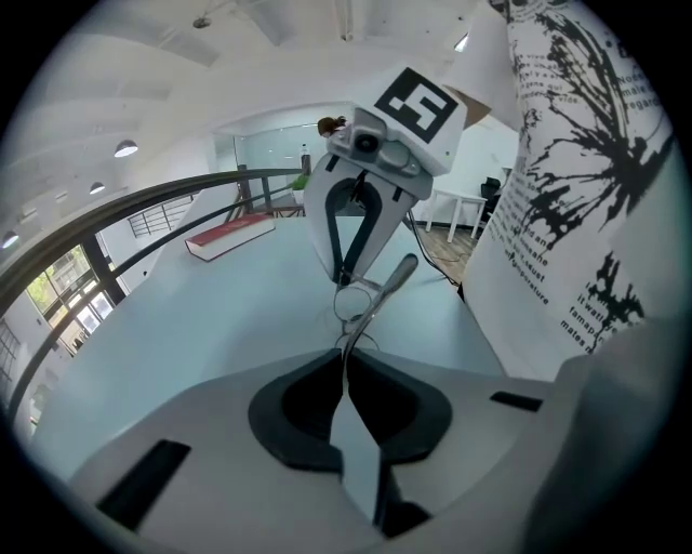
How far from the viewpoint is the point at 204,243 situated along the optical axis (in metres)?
0.370

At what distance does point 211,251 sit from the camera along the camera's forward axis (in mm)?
383

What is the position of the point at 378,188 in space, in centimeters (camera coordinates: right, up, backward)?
(3.1, 7.2, -13.3)

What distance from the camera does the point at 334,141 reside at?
11.3 cm

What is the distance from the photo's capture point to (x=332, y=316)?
23.2cm

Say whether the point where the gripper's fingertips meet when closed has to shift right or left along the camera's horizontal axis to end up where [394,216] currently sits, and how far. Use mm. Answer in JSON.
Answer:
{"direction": "right", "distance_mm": 37}

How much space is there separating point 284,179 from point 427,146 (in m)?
4.374

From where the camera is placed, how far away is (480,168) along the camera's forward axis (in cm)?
223.9

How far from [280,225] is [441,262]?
180.2cm

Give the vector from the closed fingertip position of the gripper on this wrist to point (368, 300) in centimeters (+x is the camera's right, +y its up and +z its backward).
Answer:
(3.2, 0.5, -15.0)

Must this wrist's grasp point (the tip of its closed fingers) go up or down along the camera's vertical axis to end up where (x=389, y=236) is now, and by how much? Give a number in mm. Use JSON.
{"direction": "up", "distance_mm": 84}

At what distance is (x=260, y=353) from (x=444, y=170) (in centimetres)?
27.0

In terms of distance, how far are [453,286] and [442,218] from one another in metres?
3.129

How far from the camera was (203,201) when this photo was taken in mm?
2141

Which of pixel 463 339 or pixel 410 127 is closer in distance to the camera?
pixel 410 127

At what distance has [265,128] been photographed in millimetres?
3489

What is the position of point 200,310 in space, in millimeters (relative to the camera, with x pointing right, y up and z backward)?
(-257, -71, -232)

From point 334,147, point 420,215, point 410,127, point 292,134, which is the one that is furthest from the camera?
point 292,134

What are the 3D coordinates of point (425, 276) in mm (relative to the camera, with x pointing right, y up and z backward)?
(165, -12, -309)

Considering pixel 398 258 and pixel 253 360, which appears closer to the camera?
pixel 253 360

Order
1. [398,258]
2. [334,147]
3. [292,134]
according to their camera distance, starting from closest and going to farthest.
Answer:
[334,147] < [398,258] < [292,134]

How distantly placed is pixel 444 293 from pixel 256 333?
31.3 centimetres

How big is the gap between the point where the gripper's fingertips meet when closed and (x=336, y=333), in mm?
103

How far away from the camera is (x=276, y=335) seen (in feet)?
0.660

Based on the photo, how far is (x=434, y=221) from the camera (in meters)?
2.801

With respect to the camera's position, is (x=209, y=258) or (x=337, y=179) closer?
(x=337, y=179)

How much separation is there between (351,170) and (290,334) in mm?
205
